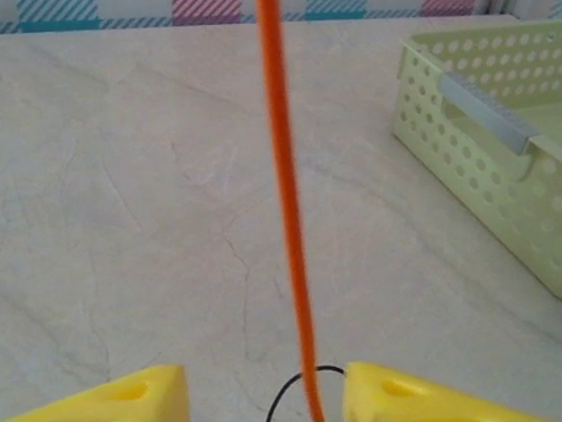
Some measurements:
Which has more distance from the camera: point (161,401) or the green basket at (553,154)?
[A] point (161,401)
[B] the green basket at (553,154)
B
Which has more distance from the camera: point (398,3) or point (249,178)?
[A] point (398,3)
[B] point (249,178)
A
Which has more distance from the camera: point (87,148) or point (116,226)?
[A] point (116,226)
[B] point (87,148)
B
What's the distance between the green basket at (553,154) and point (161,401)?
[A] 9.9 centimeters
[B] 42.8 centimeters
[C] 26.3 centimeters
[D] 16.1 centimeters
C
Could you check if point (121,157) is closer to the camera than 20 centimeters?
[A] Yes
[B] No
B
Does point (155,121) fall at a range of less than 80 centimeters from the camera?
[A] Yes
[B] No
A
